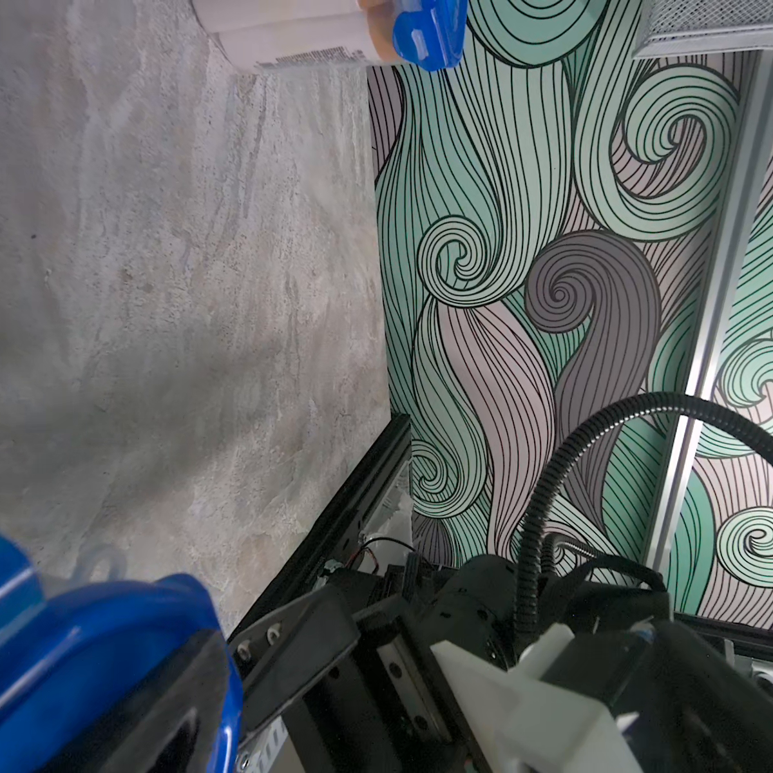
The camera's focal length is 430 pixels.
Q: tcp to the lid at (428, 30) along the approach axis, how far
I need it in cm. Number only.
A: 22.2
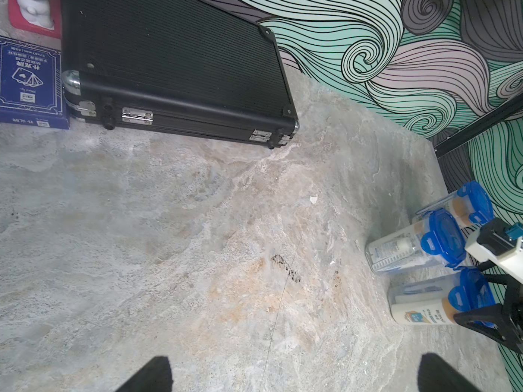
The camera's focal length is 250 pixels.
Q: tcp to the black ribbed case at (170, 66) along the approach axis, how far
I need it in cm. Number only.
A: 30.5
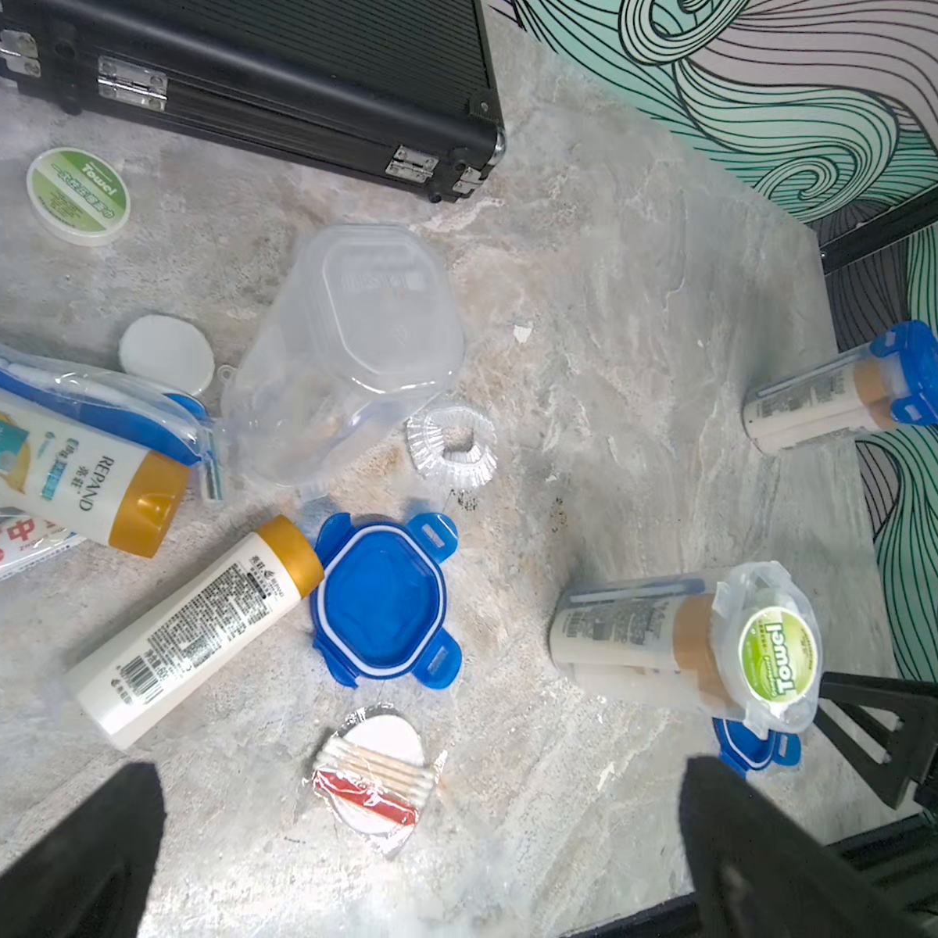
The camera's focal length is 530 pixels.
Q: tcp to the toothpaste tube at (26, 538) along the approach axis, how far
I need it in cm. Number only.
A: 13.2
